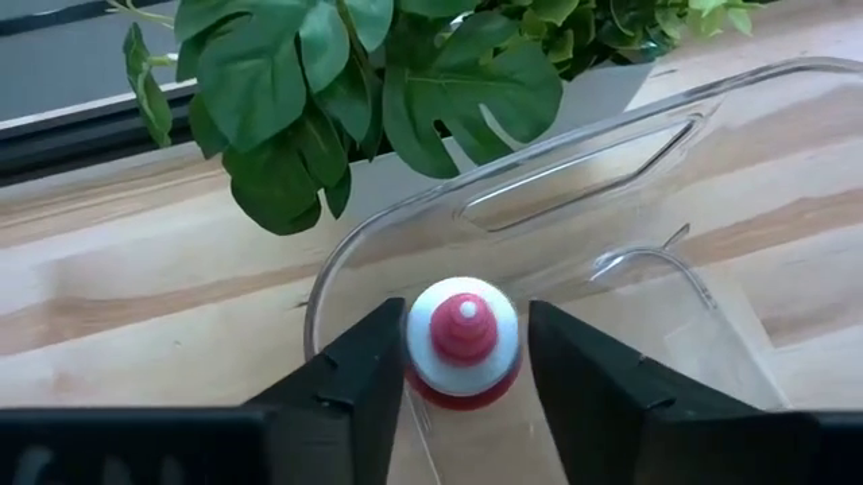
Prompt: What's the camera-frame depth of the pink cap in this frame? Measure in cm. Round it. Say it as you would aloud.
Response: Ten centimetres.

